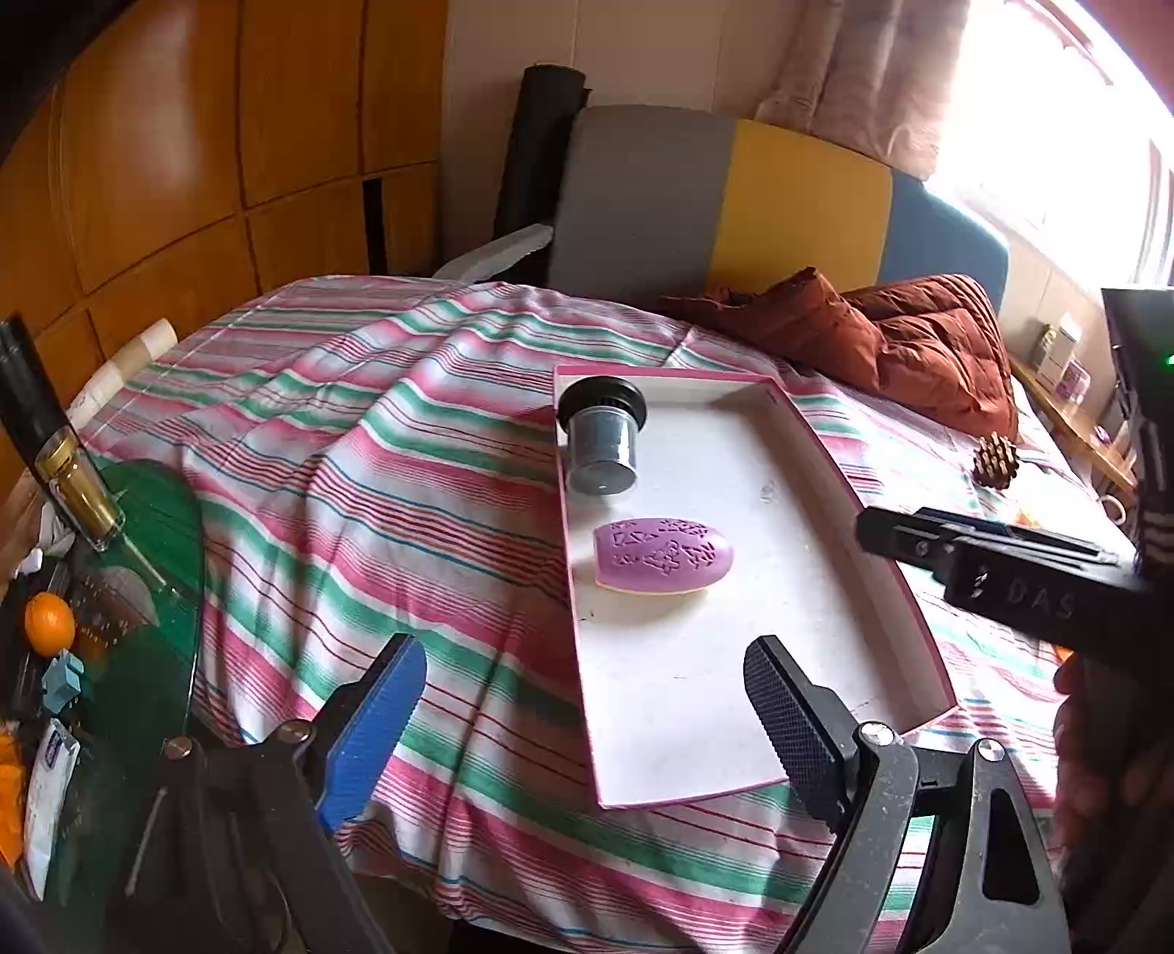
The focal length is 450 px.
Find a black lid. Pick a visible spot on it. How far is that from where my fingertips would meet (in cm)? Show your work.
Where the fingertips would meet: at (582, 629), depth ≈ 13.1 cm
Black lid: at (588, 392), depth ≈ 27.2 cm
Forward = object depth - fingertip depth = 27.2 - 13.1 = 14.1 cm
Right of the fingertips ≈ 0.4 cm
Down from the fingertips ≈ -10.9 cm
Distance = √(forward² + right² + down²) = √(14.1² + 0.4² + (-10.9)²) = 17.8 cm
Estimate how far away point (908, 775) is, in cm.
5.3
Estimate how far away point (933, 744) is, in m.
0.165
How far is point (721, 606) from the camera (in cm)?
22.5
